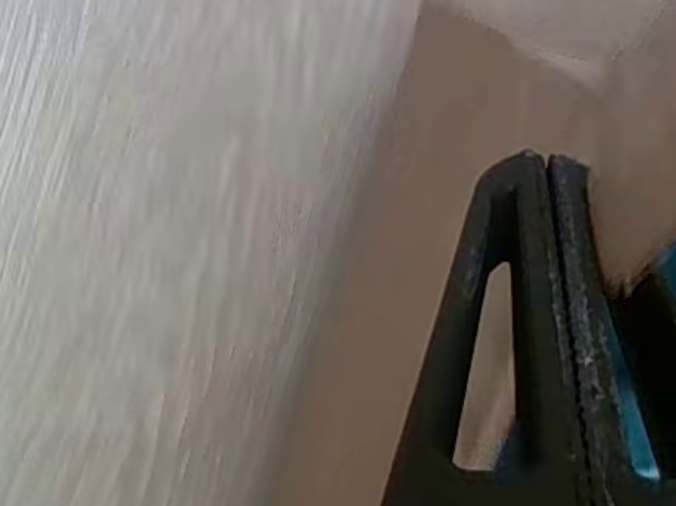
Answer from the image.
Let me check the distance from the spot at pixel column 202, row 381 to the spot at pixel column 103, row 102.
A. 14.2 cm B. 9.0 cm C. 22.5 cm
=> B.
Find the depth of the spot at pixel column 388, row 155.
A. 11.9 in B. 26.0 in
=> A.
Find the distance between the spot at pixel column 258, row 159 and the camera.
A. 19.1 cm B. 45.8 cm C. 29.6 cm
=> C.
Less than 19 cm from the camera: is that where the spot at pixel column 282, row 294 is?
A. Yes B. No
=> B.
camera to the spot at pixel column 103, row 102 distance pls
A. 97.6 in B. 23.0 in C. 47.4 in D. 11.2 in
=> D.
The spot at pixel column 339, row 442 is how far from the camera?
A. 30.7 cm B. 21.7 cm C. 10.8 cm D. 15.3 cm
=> A.
